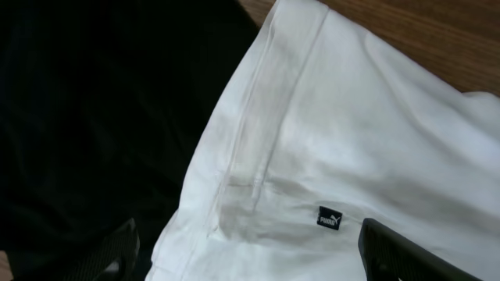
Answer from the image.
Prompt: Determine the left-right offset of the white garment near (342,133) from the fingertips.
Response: right 6.5 cm

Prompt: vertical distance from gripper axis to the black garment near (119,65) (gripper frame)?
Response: up 4.5 cm

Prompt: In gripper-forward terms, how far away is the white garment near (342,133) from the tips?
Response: ~9.1 cm

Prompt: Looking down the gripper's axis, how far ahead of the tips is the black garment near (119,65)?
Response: ~9.0 cm

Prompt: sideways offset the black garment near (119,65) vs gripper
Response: left 8.1 cm

